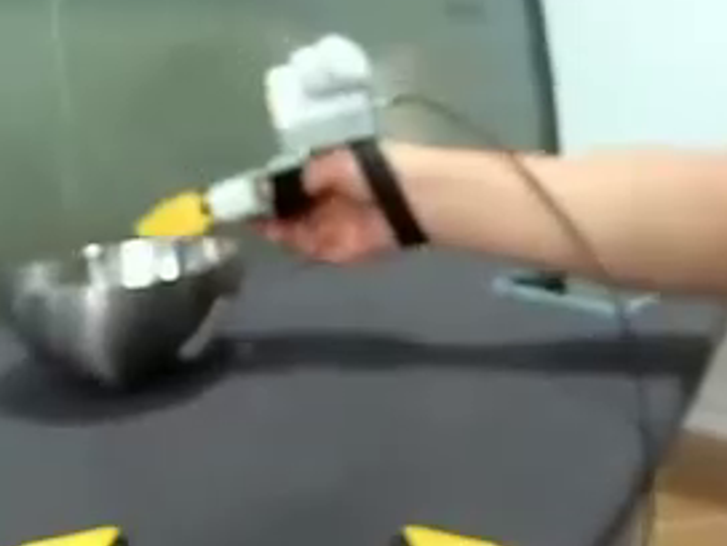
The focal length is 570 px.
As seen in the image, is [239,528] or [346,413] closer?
[239,528]

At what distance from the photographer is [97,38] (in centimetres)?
69.4

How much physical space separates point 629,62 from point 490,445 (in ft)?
5.030

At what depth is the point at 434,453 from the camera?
0.284 meters

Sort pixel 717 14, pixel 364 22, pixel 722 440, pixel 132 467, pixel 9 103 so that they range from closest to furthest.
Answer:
pixel 132 467 → pixel 9 103 → pixel 364 22 → pixel 717 14 → pixel 722 440

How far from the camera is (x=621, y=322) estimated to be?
45.6 cm

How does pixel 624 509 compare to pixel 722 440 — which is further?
pixel 722 440

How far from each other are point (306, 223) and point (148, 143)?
0.482 meters

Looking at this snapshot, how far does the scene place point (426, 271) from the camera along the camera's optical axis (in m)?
0.716

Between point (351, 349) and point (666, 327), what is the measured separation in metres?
0.268

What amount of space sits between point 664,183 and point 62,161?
70.9 centimetres

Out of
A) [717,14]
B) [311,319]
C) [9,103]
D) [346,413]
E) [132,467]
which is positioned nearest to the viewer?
[132,467]

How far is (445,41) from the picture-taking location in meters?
1.252

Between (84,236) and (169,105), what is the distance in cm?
23.8

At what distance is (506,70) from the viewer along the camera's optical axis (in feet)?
4.760

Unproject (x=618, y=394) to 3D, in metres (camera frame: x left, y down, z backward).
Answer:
(-0.162, 0.074, -0.323)

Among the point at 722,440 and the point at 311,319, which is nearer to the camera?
the point at 311,319

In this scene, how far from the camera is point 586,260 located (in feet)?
1.136

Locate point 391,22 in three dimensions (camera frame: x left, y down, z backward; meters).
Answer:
(-0.074, -0.525, -1.120)

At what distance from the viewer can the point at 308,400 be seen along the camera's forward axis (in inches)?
14.06

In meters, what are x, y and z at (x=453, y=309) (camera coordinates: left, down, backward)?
(-0.086, 0.034, -0.537)

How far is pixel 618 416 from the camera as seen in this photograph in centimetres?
29.8

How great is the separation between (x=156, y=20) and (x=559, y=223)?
0.691m
